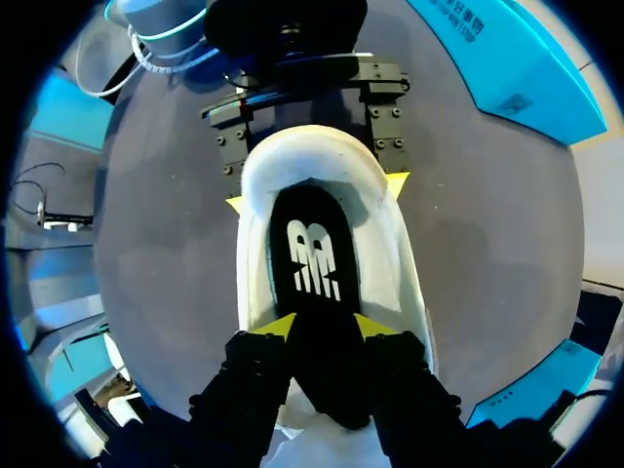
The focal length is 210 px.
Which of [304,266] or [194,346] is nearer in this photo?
[304,266]

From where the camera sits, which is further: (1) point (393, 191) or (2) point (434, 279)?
(2) point (434, 279)

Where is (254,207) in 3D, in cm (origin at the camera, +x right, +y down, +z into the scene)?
(-3.0, -1.4, 8.2)

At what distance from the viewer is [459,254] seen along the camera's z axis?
16.6cm

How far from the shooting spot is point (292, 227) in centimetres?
11.0

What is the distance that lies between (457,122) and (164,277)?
372 millimetres

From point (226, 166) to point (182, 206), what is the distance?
0.110 meters

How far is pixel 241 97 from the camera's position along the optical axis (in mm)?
97

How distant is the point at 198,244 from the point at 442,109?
0.291 meters

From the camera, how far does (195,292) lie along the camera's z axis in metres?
0.180

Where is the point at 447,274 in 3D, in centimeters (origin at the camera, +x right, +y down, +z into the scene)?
(11.4, 3.3, 16.7)

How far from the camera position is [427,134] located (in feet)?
0.537

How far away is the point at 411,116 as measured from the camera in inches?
6.44

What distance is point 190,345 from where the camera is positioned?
18.3cm

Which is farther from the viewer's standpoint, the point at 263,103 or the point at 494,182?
the point at 494,182

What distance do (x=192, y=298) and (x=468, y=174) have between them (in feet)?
1.032

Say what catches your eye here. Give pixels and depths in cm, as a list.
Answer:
- black insole (314,245): 11.0 cm
- shoe (256,245): 9.6 cm

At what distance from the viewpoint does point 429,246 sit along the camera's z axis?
6.58 inches
